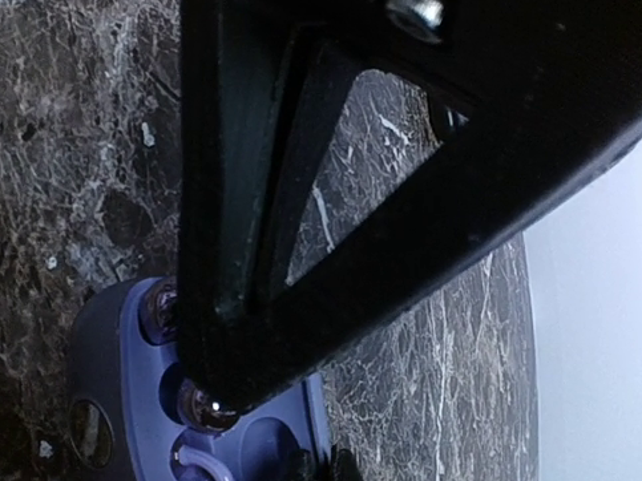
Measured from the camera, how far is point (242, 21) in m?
0.056

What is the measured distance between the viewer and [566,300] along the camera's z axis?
57.6 centimetres

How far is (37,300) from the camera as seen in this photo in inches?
3.85

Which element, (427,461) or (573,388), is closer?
(427,461)

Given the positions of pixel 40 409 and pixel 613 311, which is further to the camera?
pixel 613 311

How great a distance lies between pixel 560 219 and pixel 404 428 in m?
0.476

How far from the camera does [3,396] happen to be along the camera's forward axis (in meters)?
0.085

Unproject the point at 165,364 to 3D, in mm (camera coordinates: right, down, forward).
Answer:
(-31, 25, 84)

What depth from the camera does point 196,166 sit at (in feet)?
0.206

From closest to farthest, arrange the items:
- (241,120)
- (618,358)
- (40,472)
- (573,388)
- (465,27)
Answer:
(465,27), (241,120), (40,472), (618,358), (573,388)

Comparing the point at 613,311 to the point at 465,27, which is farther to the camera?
the point at 613,311

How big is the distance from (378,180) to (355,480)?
0.194m

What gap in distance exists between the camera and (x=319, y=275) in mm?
54

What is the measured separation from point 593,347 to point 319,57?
2.089 ft

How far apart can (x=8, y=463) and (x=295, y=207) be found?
0.092 meters

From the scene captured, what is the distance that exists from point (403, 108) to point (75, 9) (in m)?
0.233

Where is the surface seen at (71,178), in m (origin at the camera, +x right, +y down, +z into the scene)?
(-0.068, -0.017, 0.110)

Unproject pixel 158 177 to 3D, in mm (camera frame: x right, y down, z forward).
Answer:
(-50, -20, 135)

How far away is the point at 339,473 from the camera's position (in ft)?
0.262

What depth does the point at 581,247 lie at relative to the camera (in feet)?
1.866

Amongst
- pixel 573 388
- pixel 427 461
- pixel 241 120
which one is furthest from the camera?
pixel 573 388

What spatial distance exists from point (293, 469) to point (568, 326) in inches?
24.01

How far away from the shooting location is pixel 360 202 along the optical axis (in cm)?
23.4
